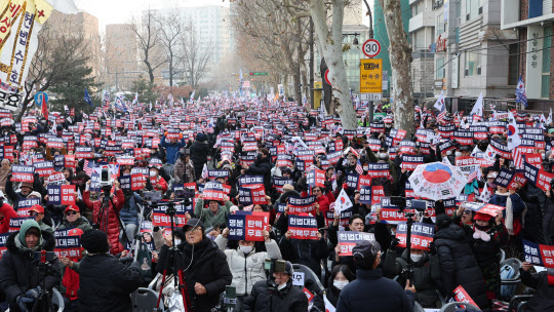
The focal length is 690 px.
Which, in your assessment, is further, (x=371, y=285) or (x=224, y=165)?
(x=224, y=165)

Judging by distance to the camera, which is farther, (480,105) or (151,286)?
(480,105)

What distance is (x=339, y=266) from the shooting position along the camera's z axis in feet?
22.8

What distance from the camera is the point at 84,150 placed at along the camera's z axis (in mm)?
15934

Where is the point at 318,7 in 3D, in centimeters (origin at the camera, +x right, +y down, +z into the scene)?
(144, -515, 2406)

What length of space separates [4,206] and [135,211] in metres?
2.97

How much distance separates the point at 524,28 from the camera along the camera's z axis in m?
36.5

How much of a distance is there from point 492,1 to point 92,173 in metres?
35.1

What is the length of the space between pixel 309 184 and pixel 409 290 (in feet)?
17.7

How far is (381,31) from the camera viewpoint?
7627 cm

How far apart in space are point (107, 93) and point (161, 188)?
33944 millimetres

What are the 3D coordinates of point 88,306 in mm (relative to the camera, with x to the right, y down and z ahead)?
(-1576, 1258, 5679)

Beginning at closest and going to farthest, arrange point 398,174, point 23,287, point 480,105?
point 23,287 < point 398,174 < point 480,105

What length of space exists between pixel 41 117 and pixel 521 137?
92.0ft

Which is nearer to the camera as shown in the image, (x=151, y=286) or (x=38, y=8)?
(x=151, y=286)

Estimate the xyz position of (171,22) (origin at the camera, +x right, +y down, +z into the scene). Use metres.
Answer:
(-12.08, -15.37, 78.91)

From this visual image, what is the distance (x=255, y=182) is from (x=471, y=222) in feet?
13.1

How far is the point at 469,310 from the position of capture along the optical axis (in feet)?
20.7

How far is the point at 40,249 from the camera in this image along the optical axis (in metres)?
6.52

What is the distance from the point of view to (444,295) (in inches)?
287

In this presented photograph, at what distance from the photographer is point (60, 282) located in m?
7.13

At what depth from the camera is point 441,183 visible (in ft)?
28.4

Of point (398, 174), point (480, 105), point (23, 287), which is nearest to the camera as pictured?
point (23, 287)
